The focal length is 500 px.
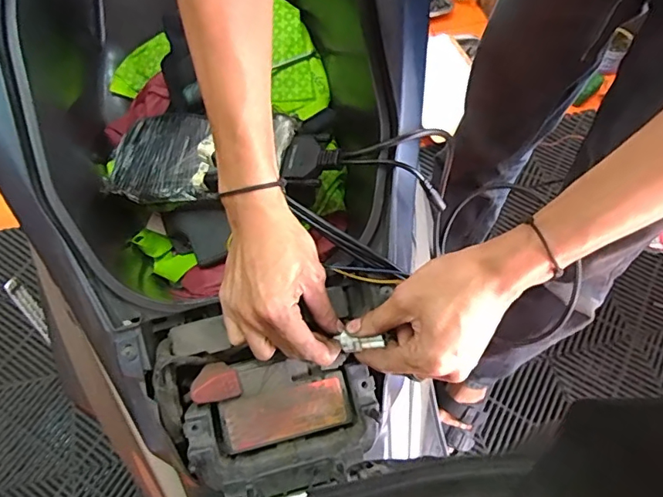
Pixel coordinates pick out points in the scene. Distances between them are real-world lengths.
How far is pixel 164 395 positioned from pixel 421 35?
1.293ft

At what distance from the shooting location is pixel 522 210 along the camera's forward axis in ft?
4.082

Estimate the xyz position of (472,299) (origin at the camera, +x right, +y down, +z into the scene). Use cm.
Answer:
(9.7, 3.5, 34.8)

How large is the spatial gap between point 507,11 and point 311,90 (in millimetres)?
247

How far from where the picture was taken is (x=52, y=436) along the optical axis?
3.150 feet

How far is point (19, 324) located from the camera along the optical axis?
1.059m

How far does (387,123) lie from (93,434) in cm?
88.4

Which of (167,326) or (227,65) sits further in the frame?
(167,326)

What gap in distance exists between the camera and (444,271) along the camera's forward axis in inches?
14.13

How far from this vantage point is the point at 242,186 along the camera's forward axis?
37.4 centimetres

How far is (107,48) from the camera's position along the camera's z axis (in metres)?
0.582

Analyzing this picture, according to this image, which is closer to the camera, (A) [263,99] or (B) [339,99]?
(A) [263,99]

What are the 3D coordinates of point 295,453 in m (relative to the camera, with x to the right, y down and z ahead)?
(-0.030, 0.168, 0.407)

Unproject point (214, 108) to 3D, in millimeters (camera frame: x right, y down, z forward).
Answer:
(-86, -103, 363)

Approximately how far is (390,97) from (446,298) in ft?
0.651

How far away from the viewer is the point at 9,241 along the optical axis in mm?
1140

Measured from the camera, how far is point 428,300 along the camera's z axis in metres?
0.358

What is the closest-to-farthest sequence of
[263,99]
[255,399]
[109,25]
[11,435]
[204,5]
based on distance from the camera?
[204,5] → [263,99] → [255,399] → [109,25] → [11,435]

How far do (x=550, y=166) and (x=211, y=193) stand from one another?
1.027 m

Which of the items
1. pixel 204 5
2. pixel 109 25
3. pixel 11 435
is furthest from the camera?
pixel 11 435

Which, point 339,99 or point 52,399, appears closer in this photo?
point 339,99

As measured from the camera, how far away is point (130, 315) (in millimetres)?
416

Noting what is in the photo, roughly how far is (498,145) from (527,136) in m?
0.044
